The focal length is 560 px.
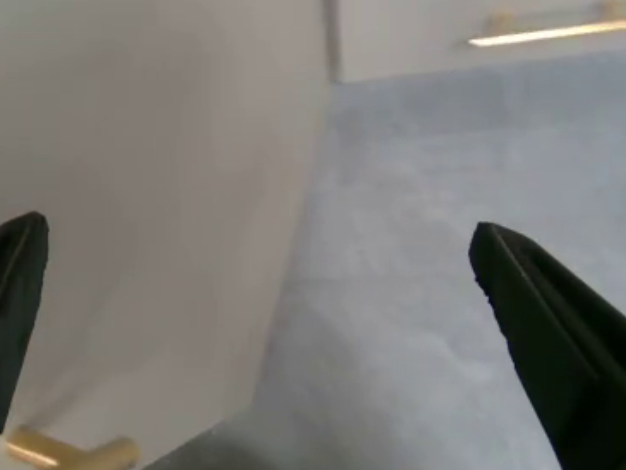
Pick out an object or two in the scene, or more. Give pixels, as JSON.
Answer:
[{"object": "handle", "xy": [69, 455]}, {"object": "door panel", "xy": [21, 115]}]

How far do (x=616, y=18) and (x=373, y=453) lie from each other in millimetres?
534

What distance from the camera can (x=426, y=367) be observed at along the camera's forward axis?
735 millimetres

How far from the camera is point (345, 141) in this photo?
793mm

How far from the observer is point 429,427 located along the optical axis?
71.9cm

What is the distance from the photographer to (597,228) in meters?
0.762

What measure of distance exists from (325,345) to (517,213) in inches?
11.77

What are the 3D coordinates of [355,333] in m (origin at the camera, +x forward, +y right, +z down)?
(0.747, 0.052, 0.129)

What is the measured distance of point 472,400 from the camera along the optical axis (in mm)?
724

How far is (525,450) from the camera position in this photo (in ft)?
2.320

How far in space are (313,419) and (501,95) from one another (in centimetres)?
48.9

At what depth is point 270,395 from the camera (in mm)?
740

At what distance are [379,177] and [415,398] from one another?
29.1 centimetres

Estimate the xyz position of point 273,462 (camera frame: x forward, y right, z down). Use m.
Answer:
(0.722, -0.053, 0.296)

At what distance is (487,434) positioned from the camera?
714mm
